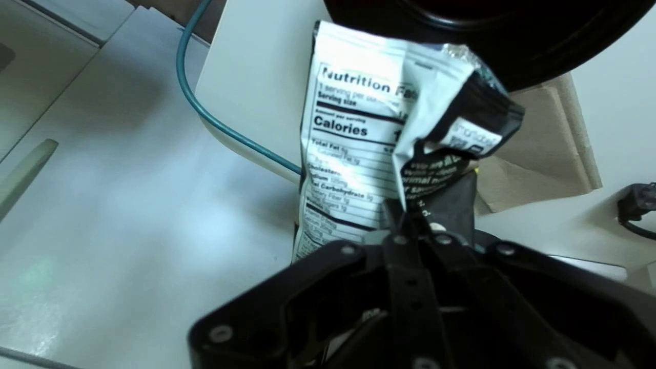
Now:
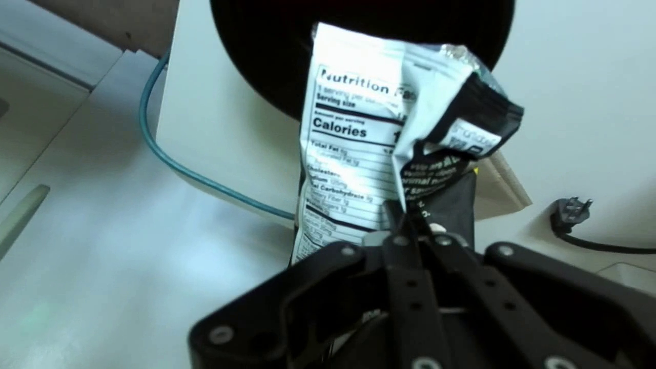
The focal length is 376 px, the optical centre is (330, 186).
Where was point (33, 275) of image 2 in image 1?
[39, 232]
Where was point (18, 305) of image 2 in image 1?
[24, 262]
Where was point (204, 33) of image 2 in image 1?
out of view
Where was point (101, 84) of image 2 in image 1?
[112, 40]
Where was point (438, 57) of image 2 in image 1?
moved
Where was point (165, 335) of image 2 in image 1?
[173, 302]
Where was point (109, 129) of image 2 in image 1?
[121, 87]
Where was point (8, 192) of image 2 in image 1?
[15, 144]
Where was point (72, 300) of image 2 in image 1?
[79, 260]
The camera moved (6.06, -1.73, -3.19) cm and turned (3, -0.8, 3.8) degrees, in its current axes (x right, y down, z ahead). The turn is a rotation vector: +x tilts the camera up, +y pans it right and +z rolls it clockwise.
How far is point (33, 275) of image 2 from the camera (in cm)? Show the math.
In image 1: (39, 232)
Lens distortion: small
With the camera's turn undone = (39, 232) rotated by (-3, 0.8, -3.8) degrees = (49, 271)
Disparity in x = 49 − 33 = 16 px
Pixels from centre = 49 − 330 = -281 px
Depth = (focal length × move right − pixels from centre × move ahead) / disparity = (376 × 6.06 − (-281) × (-3.19)) / 16 = (2278.56 − 896.39) / 16 = 1382.17 / 16 = 86.4 cm
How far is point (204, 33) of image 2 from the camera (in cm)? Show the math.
In image 1: out of view, so can't triangulate
Depth ≈ 31.4 cm
